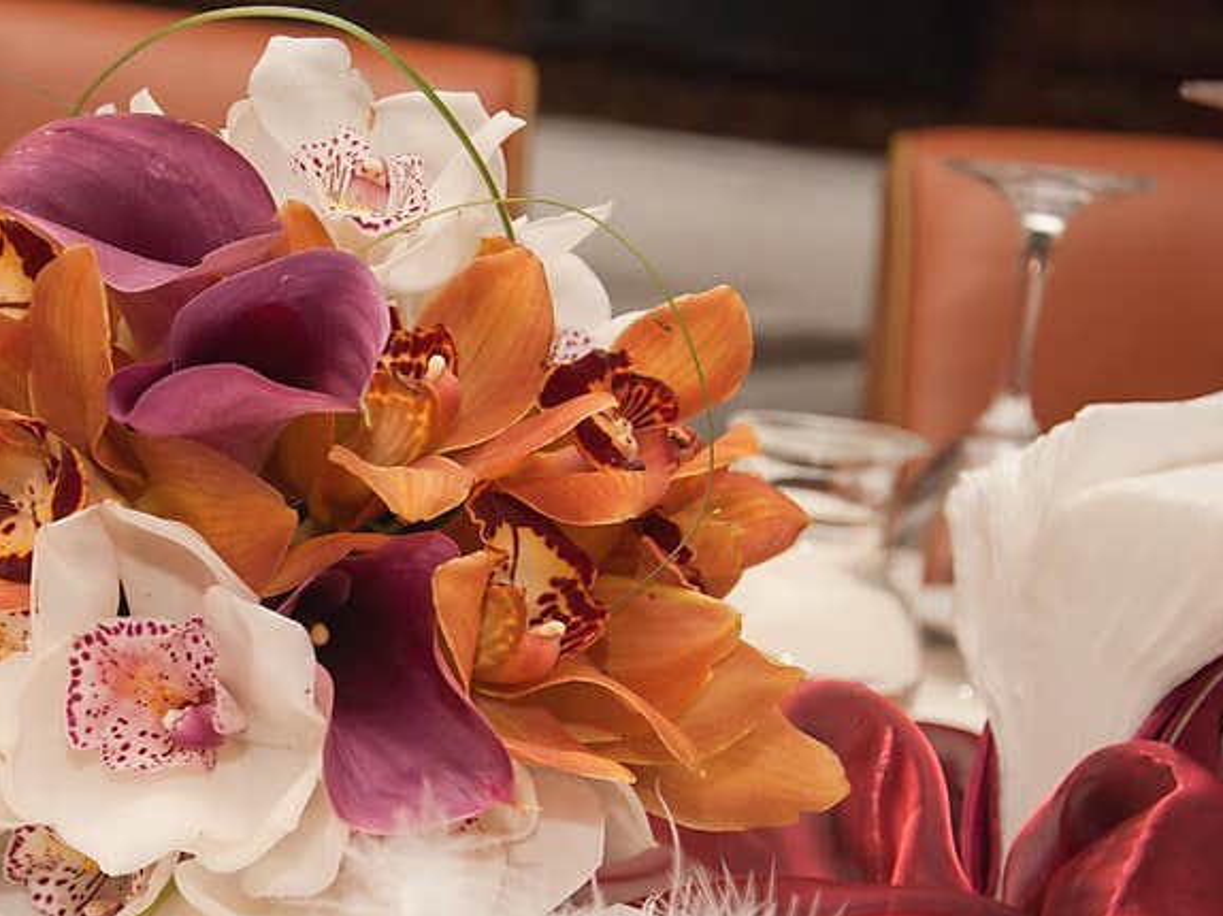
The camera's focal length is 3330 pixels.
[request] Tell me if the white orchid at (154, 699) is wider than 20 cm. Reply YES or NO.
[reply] NO
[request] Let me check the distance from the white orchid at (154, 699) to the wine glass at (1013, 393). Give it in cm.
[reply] My estimate is 78.4 cm.
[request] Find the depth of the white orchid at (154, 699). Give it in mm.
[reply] It's roughly 730 mm from the lens.
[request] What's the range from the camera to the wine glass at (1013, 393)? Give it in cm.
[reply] Somewhere near 142.8 cm.
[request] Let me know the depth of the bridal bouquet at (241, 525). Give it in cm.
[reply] Around 72.7 cm.
